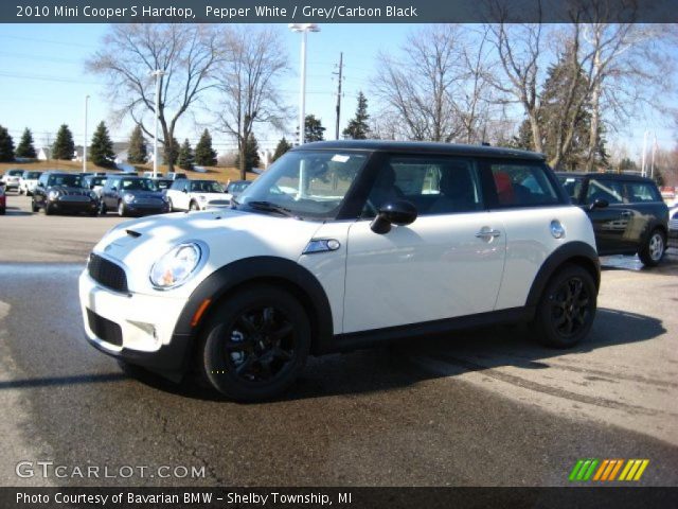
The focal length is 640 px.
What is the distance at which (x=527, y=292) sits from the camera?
5.54m

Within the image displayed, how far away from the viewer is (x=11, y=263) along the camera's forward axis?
9914 mm

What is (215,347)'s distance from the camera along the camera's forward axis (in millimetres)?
3963

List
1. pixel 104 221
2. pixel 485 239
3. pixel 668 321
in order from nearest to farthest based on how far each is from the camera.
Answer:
pixel 485 239 → pixel 668 321 → pixel 104 221

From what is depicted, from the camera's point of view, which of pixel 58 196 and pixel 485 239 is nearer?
pixel 485 239

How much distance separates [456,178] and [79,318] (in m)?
3.94

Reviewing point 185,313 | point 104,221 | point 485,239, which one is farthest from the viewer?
point 104,221

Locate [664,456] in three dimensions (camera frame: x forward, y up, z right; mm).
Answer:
(3719, -1176, 1899)

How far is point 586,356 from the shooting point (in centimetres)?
572

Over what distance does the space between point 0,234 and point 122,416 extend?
1250cm

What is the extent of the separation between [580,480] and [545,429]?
650 mm

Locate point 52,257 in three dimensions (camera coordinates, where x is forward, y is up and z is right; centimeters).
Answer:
(1095, -5, -492)

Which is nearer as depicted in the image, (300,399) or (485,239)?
(300,399)

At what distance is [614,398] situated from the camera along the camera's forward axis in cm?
467

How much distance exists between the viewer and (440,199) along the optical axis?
505 centimetres

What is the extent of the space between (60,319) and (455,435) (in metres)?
4.26

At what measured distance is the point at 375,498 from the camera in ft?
10.1

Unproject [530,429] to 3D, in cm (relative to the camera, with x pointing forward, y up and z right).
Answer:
(401, -110, 120)

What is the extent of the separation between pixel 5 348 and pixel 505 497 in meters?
4.17

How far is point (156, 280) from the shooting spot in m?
3.95

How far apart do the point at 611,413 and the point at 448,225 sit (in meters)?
1.76

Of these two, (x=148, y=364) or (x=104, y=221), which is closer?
(x=148, y=364)

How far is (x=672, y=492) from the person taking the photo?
3.28m
